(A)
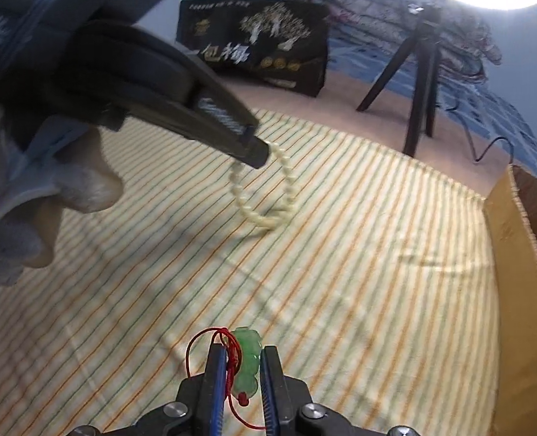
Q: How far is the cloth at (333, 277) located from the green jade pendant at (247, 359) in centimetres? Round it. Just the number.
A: 9
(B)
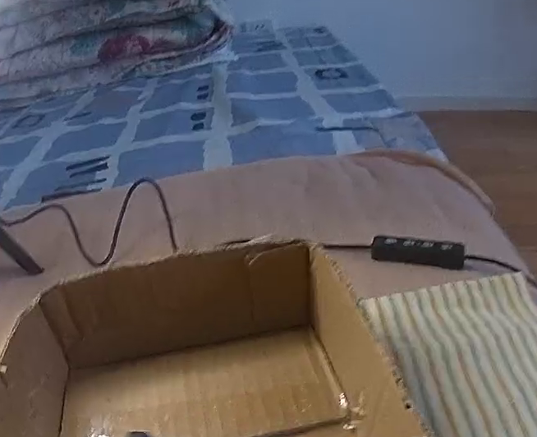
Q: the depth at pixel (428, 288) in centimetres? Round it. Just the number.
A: 32
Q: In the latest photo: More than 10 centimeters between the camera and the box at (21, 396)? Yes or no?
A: yes
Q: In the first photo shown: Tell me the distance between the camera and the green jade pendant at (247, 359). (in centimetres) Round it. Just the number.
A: 11
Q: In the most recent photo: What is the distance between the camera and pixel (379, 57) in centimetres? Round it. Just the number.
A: 155
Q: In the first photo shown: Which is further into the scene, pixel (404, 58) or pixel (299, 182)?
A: pixel (404, 58)
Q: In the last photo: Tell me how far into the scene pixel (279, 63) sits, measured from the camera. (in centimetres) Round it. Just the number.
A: 103
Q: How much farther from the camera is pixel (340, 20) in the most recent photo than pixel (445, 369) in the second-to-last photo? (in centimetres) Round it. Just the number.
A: 134
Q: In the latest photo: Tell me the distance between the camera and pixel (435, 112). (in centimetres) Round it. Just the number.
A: 162
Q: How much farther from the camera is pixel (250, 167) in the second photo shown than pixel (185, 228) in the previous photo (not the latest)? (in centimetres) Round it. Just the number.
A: 32
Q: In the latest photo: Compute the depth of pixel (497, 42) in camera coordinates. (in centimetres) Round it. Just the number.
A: 151
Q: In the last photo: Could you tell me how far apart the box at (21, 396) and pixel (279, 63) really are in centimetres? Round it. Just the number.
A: 92
